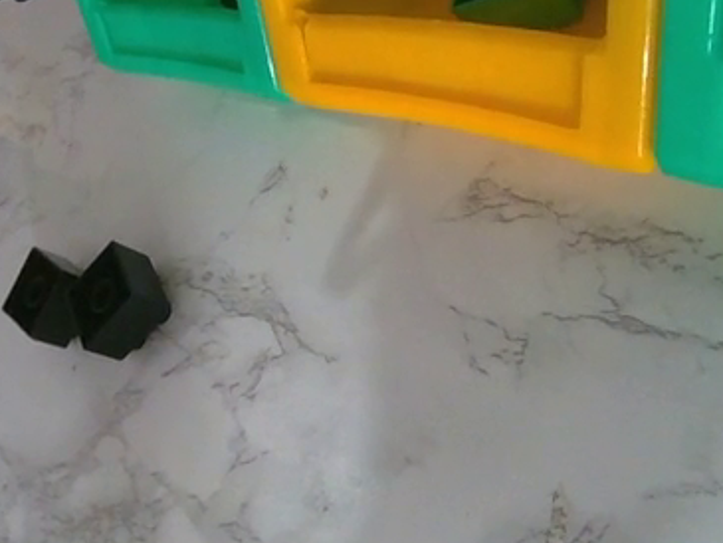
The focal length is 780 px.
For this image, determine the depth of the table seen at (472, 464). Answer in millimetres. 210
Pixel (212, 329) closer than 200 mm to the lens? No.
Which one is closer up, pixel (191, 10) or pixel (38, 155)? pixel (191, 10)
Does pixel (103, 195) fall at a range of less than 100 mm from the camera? No.
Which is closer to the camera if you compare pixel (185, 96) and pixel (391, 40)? pixel (391, 40)
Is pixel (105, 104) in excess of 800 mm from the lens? No.
